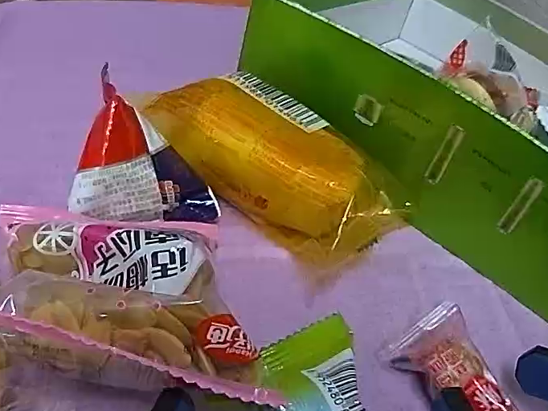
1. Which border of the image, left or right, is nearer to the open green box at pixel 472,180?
right
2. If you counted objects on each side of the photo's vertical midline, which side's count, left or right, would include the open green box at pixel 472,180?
right
